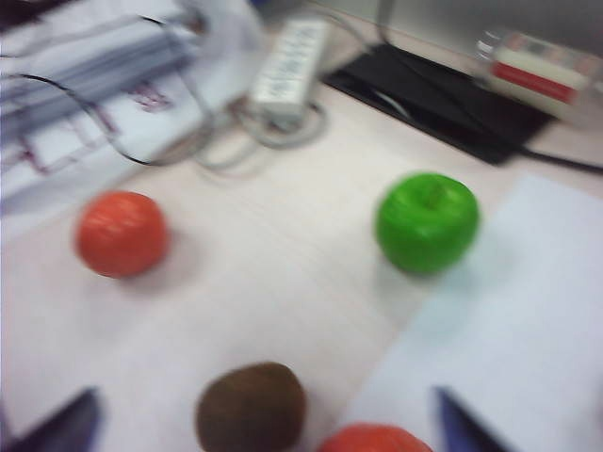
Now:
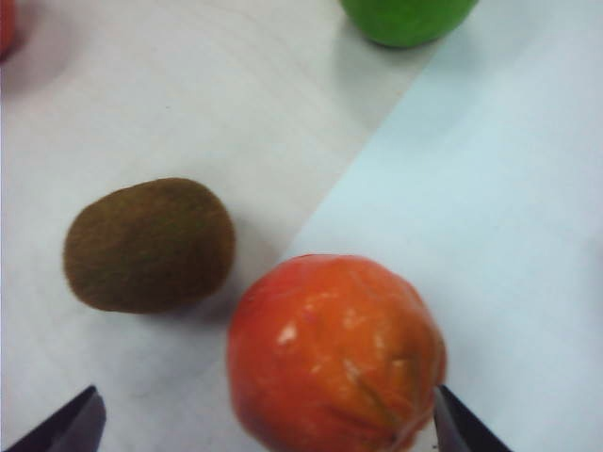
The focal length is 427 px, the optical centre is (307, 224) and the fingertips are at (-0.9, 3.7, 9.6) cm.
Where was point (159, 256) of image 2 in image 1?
[260, 419]
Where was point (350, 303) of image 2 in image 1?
out of view
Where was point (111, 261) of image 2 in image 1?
[231, 420]
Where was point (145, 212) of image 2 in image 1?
[255, 387]
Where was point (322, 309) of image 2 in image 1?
out of view
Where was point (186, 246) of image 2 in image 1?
[278, 412]
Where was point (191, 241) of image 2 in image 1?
[282, 409]
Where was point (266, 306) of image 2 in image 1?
out of view
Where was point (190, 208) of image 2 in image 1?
[282, 386]
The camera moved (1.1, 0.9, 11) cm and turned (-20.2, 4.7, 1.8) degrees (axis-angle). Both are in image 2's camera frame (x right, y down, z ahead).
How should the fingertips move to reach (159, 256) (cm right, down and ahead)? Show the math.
Same point in image 1: (260, 419)
Lens distortion: small
Without the rotation = (260, 419) rotated by (20.2, -4.7, -1.8) degrees = (233, 259)
Shift in x = 233 − 159 = 74 px
Pixels from centre = 233 − 307 = -74 px
Depth = (focal length × move right − pixels from centre × move ahead) / shift = (427 × 1.1 − (-74) × 11) / 74 = (469.7 − (-814)) / 74 = 1283.7 / 74 = 17.3 cm
Right of the camera = (x − centre x) × depth / focal length = (159 − 307) × 17.3 / 427 = -6.0 cm
Down from the camera = (y − centre y) × depth / focal length = (256 − 224) × 17.3 / 427 = 1.3 cm
Offset = (right, down, depth) − fingertips = (-6.0, 1.3, 17.3) − (-0.9, 3.7, 9.6) = (-5.1, -2.4, 7.7) cm
Between the fingers? no
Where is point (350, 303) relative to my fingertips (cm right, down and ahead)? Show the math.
Same point in image 1: out of view, so can't triangulate
Depth by eye ≈ 13.0 cm
Right of the camera = (x − centre x) × depth / focal length = (350 − 307) × 13.0 / 427 = 1.3 cm
Down from the camera = (y − centre y) × depth / focal length = (303 − 224) × 13.0 / 427 = 2.4 cm
Offset = (right, down, depth) − fingertips = (1.3, 2.4, 13.0) − (-0.9, 3.7, 9.6) = (2.2, -1.3, 3.4) cm
Between the fingers? no
